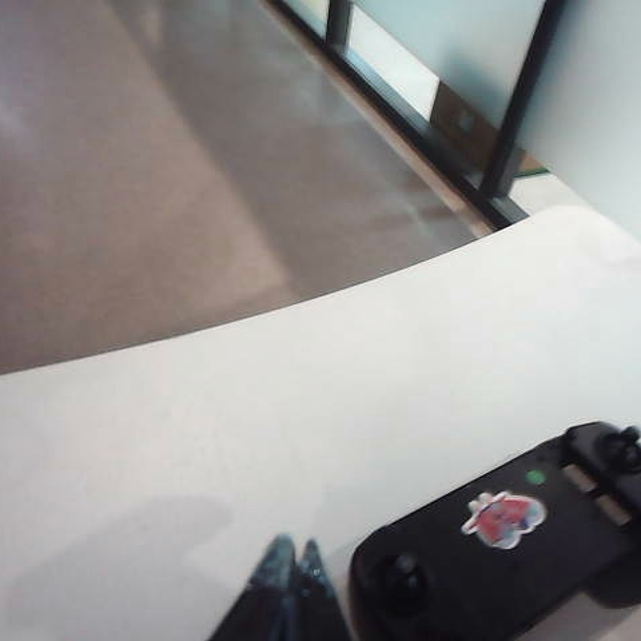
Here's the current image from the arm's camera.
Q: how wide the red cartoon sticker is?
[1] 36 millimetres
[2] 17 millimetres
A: [1]
